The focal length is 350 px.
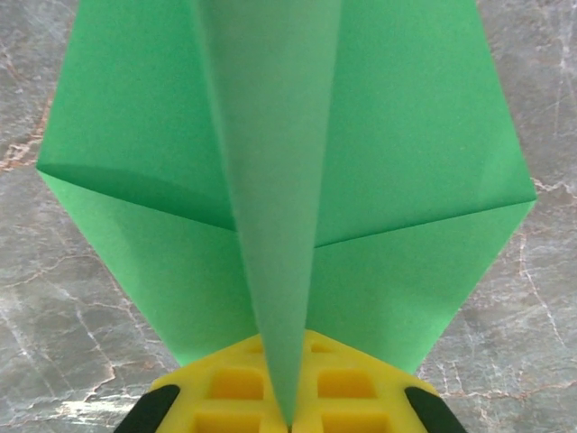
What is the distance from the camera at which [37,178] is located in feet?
0.286

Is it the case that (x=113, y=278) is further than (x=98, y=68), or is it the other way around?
(x=113, y=278)

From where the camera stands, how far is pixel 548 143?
0.086 metres

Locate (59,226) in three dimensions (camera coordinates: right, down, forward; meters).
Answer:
(-0.061, 0.003, 0.091)

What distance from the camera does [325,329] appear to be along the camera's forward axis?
89 millimetres

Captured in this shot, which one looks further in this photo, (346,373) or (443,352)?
(443,352)

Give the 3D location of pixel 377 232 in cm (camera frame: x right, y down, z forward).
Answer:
(1.9, 0.4, 7.9)

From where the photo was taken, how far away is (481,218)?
0.267ft

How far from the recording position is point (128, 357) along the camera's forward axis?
0.105 metres

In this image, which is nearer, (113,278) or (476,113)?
(476,113)

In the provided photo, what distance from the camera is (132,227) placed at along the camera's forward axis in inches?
2.79

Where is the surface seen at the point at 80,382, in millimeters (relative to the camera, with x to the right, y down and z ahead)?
(-66, 52, 108)

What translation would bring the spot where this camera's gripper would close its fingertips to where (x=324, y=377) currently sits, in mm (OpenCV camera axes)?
(6, -4, -25)

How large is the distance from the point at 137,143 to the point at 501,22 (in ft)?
0.267

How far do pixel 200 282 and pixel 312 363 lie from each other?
0.030 m

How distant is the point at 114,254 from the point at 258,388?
0.040m

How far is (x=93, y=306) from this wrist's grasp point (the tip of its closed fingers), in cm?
5.8

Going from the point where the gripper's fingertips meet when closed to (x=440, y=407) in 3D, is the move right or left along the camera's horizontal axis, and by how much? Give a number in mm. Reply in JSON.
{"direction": "right", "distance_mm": 24}

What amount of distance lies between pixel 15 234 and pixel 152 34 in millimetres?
67

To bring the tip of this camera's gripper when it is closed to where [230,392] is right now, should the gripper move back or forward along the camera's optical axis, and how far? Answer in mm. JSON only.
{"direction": "back", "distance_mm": 23}

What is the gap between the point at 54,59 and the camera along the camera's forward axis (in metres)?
0.078

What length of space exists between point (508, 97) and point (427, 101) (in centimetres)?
2.5

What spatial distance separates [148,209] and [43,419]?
9.5cm

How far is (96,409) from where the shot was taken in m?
0.112

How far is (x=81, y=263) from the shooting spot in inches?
3.74
